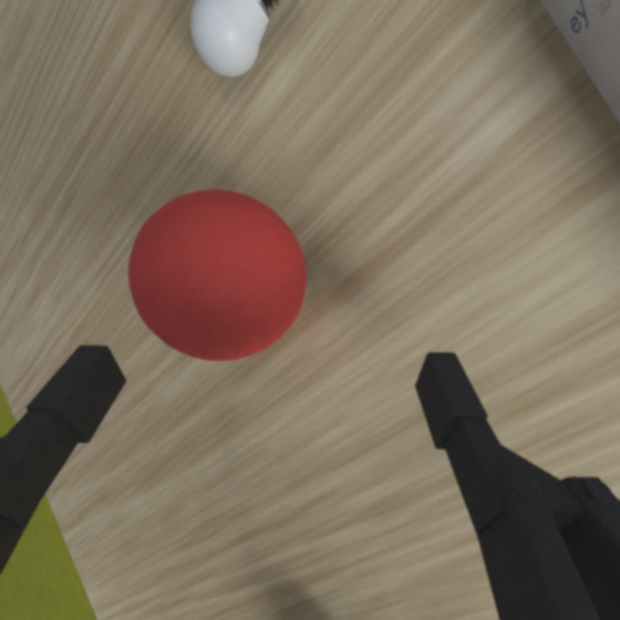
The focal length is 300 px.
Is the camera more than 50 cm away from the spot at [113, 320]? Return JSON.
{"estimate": false}
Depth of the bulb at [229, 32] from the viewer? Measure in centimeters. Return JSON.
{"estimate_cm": 12.6}
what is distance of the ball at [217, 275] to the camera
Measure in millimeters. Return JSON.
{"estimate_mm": 89}
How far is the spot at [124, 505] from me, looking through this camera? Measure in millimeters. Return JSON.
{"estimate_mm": 208}
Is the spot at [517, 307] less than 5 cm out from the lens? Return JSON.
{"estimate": false}
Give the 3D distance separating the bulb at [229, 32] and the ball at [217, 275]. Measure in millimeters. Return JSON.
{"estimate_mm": 113}
